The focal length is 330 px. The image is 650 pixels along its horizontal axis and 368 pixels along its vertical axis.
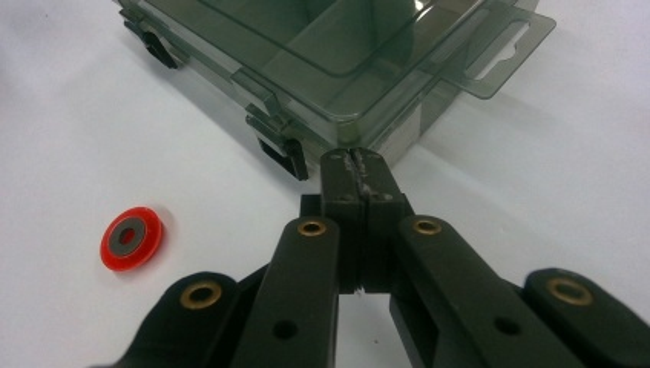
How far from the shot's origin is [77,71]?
0.22 meters

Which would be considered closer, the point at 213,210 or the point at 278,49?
the point at 278,49

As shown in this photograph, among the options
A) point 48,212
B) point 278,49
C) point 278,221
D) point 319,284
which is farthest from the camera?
point 48,212

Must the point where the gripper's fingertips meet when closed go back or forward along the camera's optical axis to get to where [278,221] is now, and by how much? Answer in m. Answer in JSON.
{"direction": "forward", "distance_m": 0.027}

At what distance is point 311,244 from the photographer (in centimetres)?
7.0

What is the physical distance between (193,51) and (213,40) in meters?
0.03

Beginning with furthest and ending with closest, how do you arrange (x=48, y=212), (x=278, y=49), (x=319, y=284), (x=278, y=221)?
(x=48, y=212) > (x=278, y=221) > (x=278, y=49) > (x=319, y=284)

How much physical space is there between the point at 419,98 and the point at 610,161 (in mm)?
78

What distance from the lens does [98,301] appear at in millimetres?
141

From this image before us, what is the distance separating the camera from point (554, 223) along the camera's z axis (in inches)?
4.59

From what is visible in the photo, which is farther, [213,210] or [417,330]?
[213,210]

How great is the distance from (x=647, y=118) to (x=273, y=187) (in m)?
0.15

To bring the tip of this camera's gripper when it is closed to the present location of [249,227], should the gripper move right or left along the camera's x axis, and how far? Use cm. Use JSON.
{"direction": "left", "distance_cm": 4.1}

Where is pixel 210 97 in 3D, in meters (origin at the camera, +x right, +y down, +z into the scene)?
(-0.062, -0.047, 0.183)

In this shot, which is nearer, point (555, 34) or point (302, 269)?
point (302, 269)

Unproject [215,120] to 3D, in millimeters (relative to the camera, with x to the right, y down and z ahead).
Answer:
(-57, -33, 174)

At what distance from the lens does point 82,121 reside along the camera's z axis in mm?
198

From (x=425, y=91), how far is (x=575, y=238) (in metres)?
0.07

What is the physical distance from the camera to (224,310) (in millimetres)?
56

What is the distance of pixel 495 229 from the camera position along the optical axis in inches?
4.72

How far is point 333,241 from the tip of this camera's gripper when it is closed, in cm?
4.2

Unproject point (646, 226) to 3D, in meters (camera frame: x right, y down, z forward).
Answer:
(0.107, 0.014, 0.110)

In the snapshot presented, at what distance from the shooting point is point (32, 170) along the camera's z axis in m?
0.19

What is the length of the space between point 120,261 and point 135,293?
1.5cm

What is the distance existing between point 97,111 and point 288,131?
14.9 centimetres

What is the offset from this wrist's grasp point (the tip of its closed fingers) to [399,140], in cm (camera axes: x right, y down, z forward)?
(1.9, -2.3, 1.2)

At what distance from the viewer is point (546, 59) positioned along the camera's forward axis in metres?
0.15
